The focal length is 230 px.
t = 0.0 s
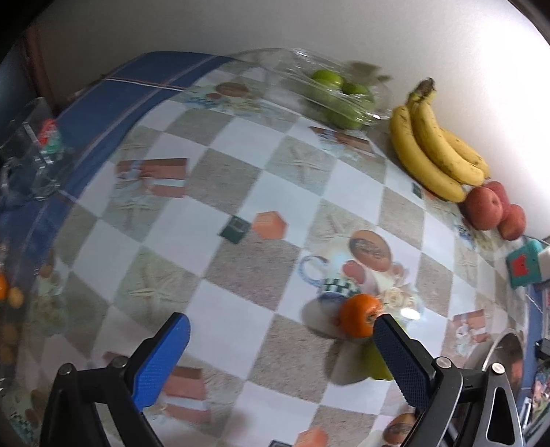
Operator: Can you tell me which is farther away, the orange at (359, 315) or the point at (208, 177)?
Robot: point at (208, 177)
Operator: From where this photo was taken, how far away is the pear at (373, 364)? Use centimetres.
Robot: 14.2
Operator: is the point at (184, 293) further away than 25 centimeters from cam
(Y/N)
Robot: N
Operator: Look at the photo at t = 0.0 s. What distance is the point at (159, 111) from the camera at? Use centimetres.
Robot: 25.0
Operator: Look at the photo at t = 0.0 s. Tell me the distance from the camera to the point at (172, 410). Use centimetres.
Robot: 12.0
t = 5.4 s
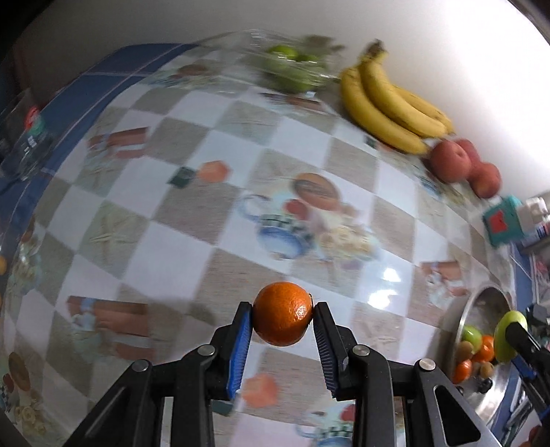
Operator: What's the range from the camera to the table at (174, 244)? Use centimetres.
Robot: 18.1
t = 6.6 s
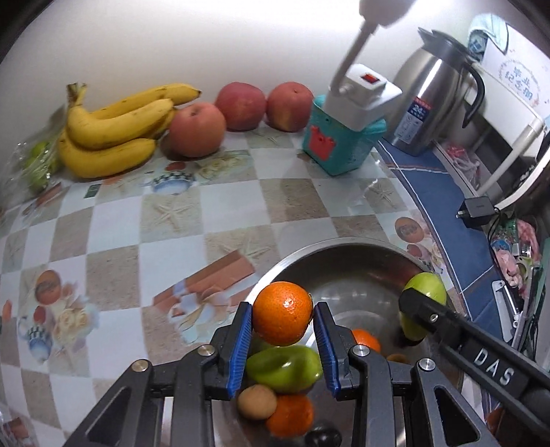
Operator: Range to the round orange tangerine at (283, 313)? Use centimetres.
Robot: 10.5
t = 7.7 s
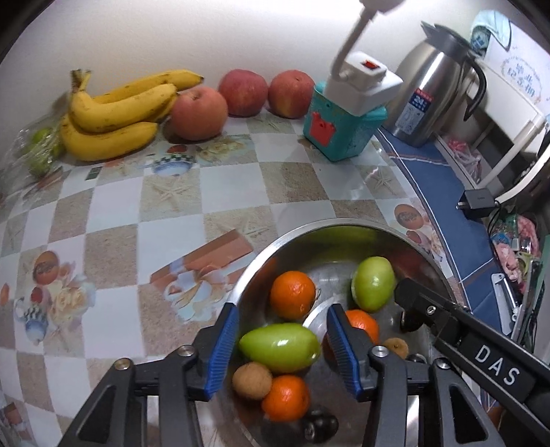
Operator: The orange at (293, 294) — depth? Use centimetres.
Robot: 15.2
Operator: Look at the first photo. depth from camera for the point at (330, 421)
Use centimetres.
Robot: 13.4
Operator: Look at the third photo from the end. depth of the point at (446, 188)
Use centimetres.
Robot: 29.3
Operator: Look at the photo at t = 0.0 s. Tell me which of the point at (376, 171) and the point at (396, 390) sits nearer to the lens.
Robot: point at (396, 390)
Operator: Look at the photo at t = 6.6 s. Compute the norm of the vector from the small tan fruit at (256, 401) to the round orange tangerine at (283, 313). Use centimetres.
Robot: 6.6
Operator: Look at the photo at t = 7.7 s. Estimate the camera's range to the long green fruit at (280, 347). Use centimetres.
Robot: 13.0
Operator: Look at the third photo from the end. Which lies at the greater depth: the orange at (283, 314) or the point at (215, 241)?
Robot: point at (215, 241)
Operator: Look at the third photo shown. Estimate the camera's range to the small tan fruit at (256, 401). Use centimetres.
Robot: 10.6
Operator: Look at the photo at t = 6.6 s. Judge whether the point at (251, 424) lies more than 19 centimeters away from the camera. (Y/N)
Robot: N
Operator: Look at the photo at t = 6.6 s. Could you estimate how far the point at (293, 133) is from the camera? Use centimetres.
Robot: 33.3
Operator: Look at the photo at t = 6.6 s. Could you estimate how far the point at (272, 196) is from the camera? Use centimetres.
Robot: 24.8
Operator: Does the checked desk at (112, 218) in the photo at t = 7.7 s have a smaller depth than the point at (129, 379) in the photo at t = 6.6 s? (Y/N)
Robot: N
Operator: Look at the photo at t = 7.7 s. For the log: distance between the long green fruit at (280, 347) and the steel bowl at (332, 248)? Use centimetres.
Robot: 10.2
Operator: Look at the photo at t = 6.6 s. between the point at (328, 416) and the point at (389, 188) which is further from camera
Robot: point at (389, 188)
